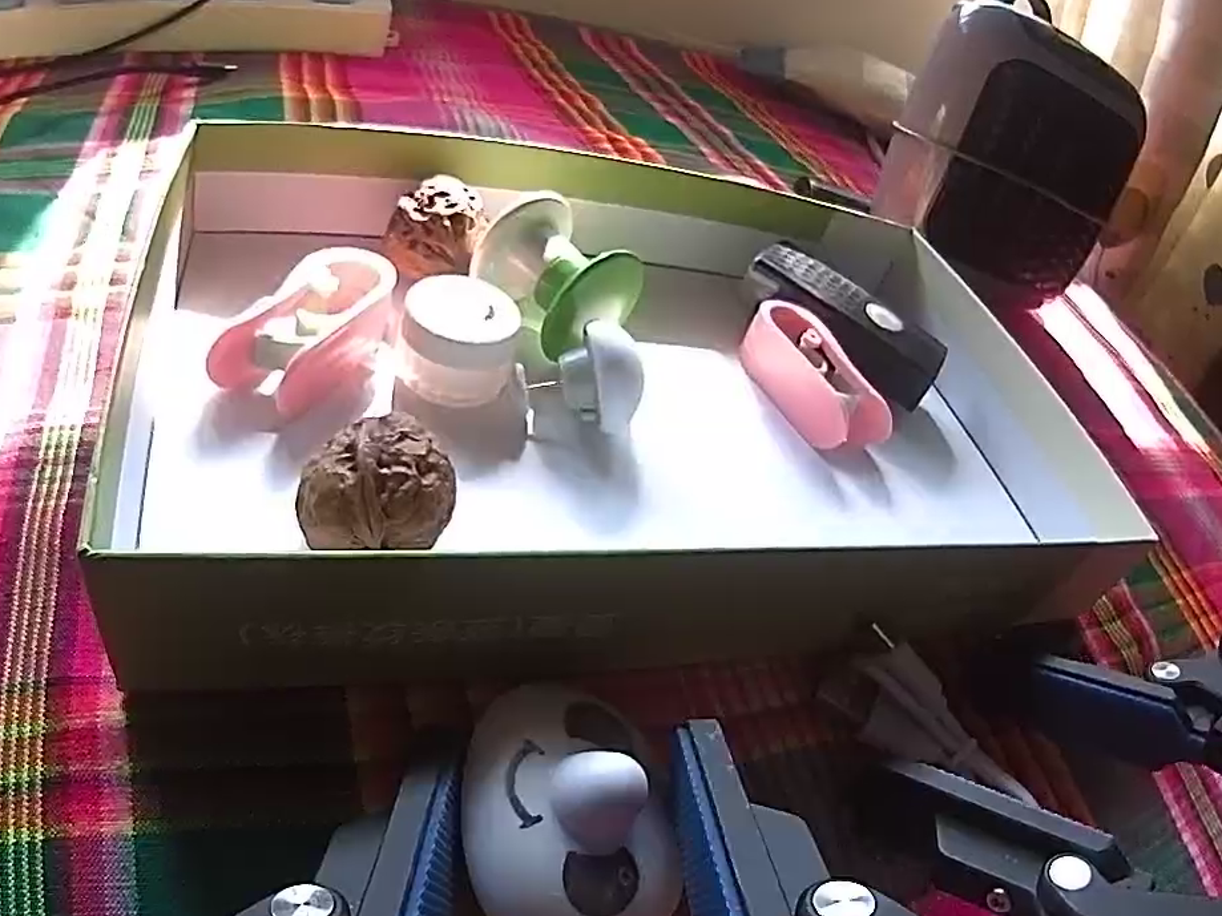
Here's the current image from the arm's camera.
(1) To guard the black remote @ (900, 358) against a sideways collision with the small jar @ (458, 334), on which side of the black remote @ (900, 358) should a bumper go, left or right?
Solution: left
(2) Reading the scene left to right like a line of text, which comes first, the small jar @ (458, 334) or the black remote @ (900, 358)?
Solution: the small jar
